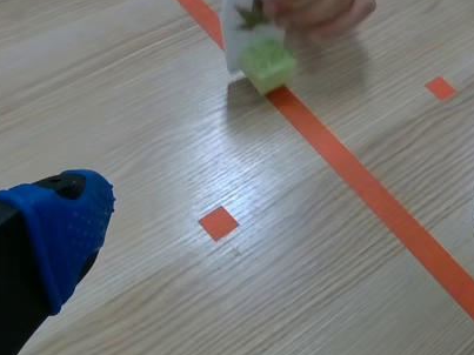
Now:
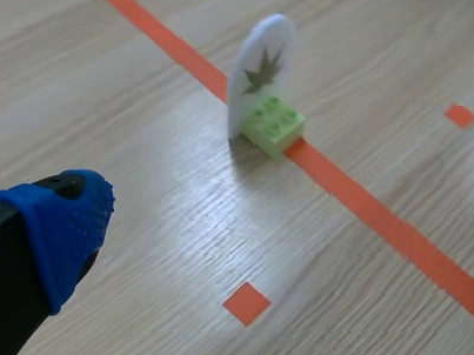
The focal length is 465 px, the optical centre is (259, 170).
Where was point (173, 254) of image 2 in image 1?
[160, 176]
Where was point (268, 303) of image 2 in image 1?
[237, 225]
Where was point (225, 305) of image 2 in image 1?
[199, 222]
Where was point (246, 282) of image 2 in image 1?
[221, 206]
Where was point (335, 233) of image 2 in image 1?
[307, 175]
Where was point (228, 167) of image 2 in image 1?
[222, 109]
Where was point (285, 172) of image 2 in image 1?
[271, 118]
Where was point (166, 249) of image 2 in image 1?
[156, 171]
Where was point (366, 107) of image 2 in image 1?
[355, 71]
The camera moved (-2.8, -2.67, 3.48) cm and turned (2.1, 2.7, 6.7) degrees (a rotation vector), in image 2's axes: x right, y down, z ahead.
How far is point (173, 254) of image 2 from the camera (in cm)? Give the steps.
Same point in image 1: (160, 176)
Lens distortion: small
With the camera's turn undone = (160, 176) rotated by (-2.1, -2.7, -6.7) degrees = (139, 206)
Shift in y = 206 - 254 = -48 px
Pixels from centre = 206 - 170 = 36 px
Depth = (focal length · move down - pixels from centre · move ahead) / shift = (465 · (-2.67) - 36 · 3.48) / (-48) = (-1241.55 - 125.28) / (-48) = -1366.83 / (-48) = 28.5 cm
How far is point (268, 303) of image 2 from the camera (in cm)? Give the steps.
Same point in image 1: (237, 225)
Lens distortion: small
With the camera's turn undone = (237, 225) rotated by (-2.1, -2.7, -6.7) degrees = (222, 246)
Shift in y = 246 - 303 = -57 px
Pixels from centre = 246 - 170 = 76 px
Depth = (focal length · move down - pixels from centre · move ahead) / shift = (465 · (-2.67) - 76 · 3.48) / (-57) = (-1241.55 - 264.48) / (-57) = -1506.03 / (-57) = 26.4 cm
